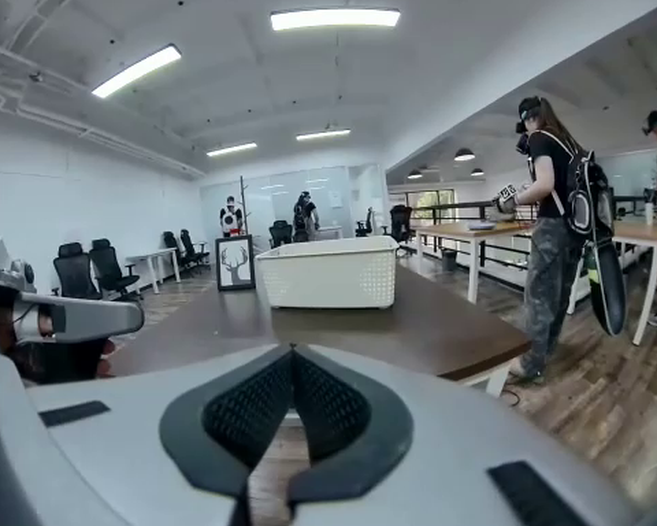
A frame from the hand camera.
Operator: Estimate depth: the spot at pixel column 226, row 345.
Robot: Around 37.1 cm.
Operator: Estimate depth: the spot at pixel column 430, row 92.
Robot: Around 266.7 cm.
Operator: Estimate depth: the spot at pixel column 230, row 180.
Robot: Around 498.6 cm.
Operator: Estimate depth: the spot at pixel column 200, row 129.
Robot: Around 379.3 cm.
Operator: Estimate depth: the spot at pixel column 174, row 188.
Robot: Around 415.3 cm.
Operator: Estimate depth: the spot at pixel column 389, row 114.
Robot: Around 411.6 cm.
